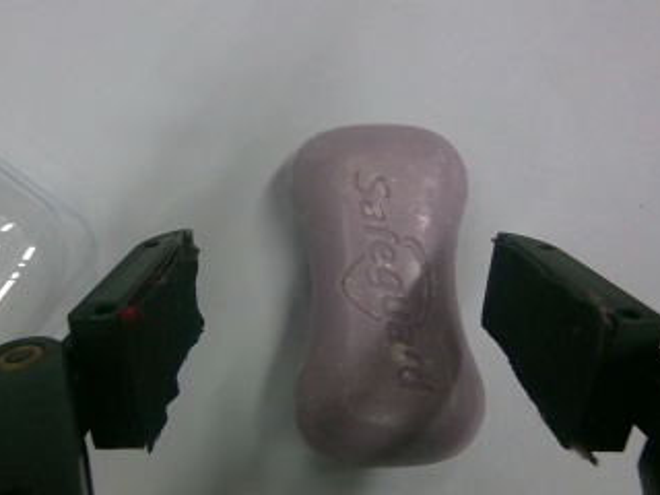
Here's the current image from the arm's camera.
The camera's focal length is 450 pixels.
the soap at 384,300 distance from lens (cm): 11
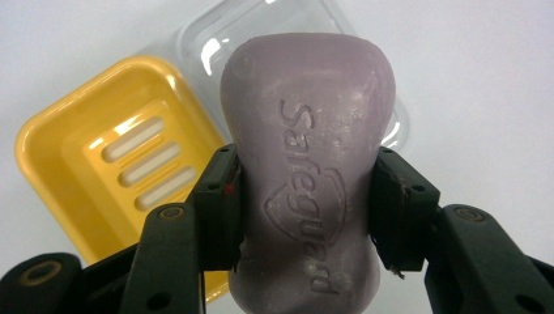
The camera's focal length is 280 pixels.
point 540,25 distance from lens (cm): 18
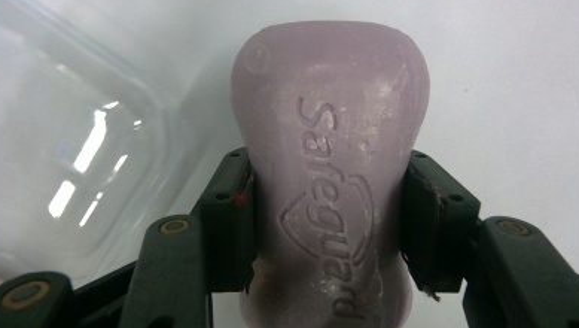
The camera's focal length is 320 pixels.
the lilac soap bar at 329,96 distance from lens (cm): 7
